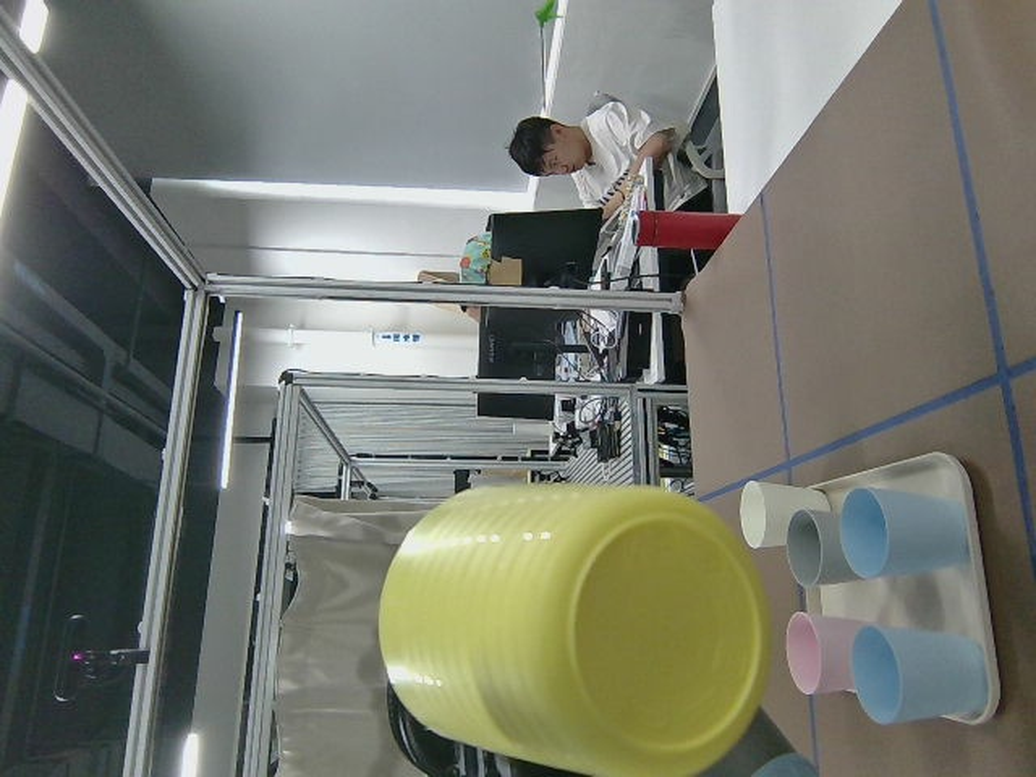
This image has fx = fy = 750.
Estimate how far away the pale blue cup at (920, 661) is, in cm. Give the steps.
Actual span ≈ 6.8 cm
Edges: (920, 630), (920, 719)
Span in pixels = 719 - 630 = 89 px
Distance from the camera = focal length · actual span / span in pixels = 750 · 6.8 / 89 = 57.3 cm
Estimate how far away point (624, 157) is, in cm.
254.6
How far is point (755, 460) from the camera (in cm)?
108.2
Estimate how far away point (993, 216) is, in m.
0.605
